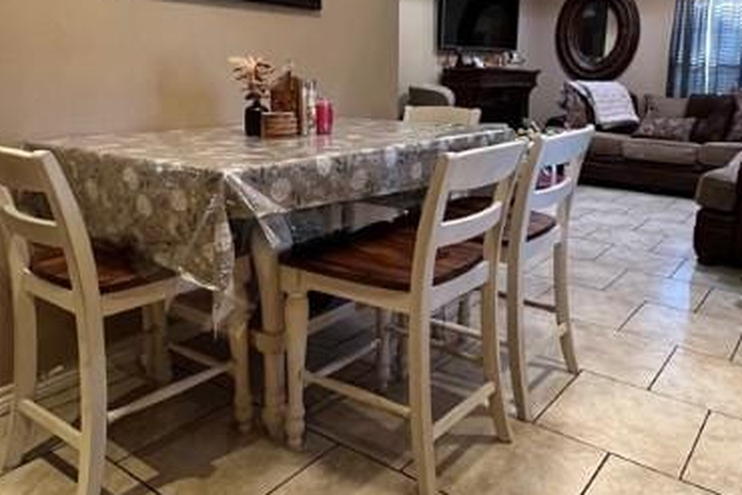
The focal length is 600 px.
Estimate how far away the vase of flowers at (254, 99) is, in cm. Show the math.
Edges: (243, 56), (260, 137)
Physical span ≈ 27.0 cm
Span in the image = √((260 − 243)² + (137 − 56)²) = 83 px
Distance from the camera = focal length × physical span / span in the image = 600 × 27.0 / 83 = 195.2 cm
